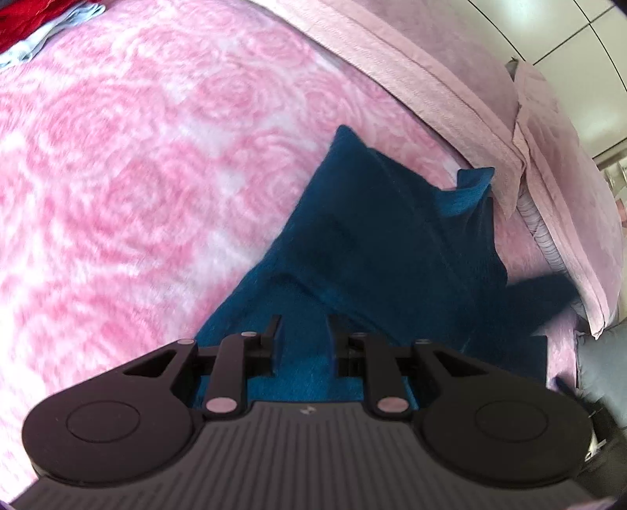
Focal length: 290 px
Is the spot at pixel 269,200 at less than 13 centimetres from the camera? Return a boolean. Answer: False
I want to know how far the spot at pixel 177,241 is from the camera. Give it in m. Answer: About 0.190 metres.
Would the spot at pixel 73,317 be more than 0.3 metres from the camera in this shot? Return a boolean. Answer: False
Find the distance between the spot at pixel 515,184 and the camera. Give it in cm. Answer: Maybe 40.8 centimetres.
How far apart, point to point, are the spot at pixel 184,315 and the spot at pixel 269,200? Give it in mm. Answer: Roughly 117 millimetres.
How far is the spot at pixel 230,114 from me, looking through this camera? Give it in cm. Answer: 25.3 centimetres, roughly.
